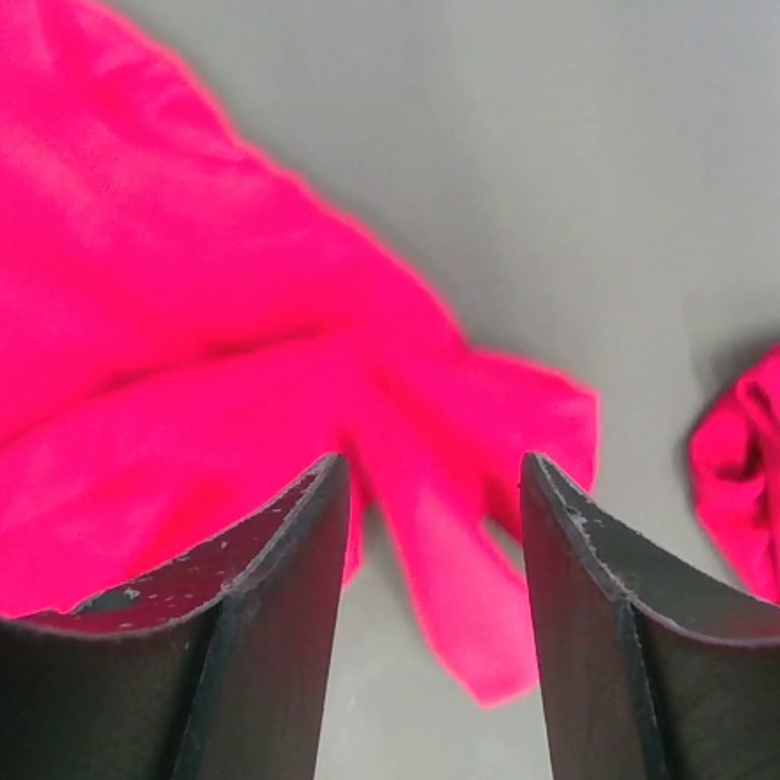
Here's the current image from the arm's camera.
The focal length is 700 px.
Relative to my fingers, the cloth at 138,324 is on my left.
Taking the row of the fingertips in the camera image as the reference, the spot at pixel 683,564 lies below it.
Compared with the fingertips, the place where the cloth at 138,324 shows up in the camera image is higher.
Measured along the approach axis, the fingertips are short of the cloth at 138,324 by 8.3 cm.
